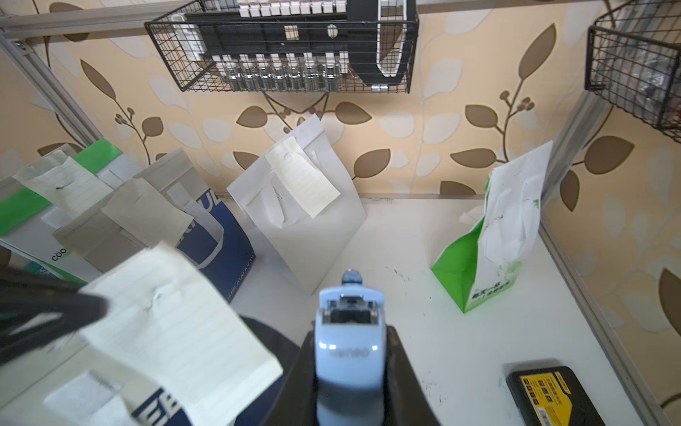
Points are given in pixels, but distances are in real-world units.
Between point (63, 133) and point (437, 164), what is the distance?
96.8cm

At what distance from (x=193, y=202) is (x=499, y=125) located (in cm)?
65.1

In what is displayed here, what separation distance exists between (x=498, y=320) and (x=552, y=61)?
0.461 meters

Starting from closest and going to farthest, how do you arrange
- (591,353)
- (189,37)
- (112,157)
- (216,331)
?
(216,331), (189,37), (591,353), (112,157)

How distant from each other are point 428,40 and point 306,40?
269 mm

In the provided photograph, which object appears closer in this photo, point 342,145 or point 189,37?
point 189,37

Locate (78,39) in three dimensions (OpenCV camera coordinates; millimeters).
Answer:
(-569, -332, 505)

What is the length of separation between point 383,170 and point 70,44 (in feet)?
2.464

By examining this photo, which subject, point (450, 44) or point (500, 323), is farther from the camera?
point (450, 44)

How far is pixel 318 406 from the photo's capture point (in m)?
0.063

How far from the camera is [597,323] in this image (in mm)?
417

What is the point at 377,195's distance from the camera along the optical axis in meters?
0.690

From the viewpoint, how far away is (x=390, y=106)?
54.9 centimetres

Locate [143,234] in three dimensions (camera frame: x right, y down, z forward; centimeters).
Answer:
(-29.3, 3.5, 34.4)

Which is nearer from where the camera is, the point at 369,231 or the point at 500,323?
the point at 500,323

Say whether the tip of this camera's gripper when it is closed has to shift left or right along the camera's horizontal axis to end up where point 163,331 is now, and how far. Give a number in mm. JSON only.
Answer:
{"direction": "left", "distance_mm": 137}

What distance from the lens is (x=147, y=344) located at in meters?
0.174

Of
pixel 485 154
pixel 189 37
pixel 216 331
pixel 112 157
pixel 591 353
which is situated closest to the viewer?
pixel 216 331

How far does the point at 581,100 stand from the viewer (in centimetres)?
46.6

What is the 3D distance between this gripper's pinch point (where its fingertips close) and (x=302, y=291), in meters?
0.426

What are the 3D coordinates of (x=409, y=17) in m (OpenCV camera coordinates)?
(0.080, -0.225, 0.301)

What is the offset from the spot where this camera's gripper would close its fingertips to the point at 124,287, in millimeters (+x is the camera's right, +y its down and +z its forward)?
(-152, -1, 67)

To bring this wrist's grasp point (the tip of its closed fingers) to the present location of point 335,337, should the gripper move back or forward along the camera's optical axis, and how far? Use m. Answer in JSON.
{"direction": "back", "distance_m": 0.018}

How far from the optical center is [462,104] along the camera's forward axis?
0.528 metres

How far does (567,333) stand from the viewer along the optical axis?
401mm

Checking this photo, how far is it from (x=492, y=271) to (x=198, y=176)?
51.8 cm

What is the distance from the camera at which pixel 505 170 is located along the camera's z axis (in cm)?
29.1
